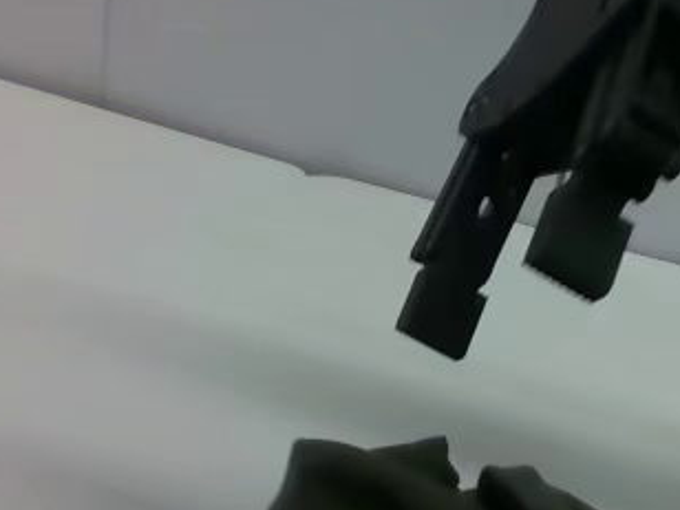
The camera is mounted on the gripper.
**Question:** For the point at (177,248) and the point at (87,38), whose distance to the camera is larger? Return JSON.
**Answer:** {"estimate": "point at (87,38)"}

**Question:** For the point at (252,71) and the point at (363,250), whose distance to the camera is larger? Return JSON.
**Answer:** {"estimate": "point at (252,71)"}

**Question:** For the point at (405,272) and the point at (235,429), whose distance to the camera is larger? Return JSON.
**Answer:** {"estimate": "point at (405,272)"}

